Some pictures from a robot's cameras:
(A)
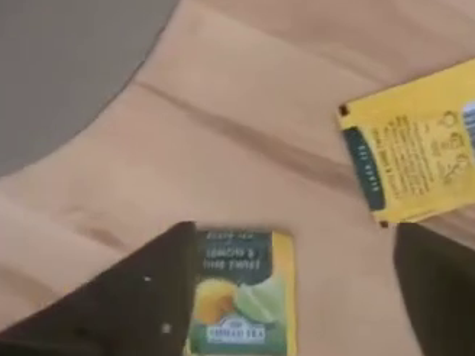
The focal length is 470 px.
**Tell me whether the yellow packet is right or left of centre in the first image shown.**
Right.

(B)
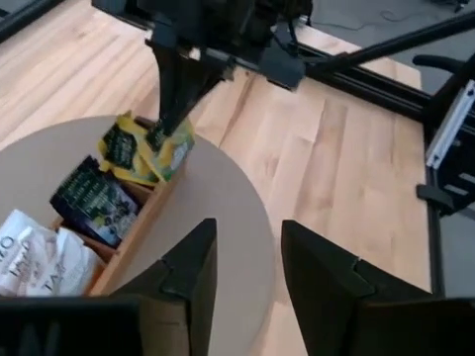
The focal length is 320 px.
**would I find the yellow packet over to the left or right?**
Left.

